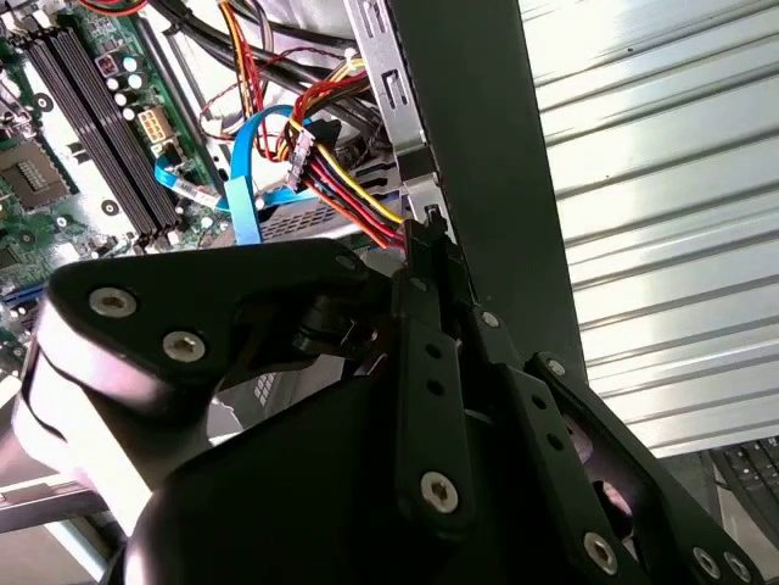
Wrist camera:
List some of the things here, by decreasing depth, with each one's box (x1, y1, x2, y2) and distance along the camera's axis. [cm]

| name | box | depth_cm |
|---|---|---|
| black keyboard | [711, 438, 779, 548] | 57.5 |
| green motherboard | [0, 5, 230, 373] | 34.2 |
| blue flat cable | [155, 155, 178, 188] | 27.7 |
| blue flat cable | [264, 186, 318, 206] | 26.9 |
| multicolored wire bundle | [218, 0, 263, 118] | 23.9 |
| blue flat cable | [225, 105, 292, 245] | 15.1 |

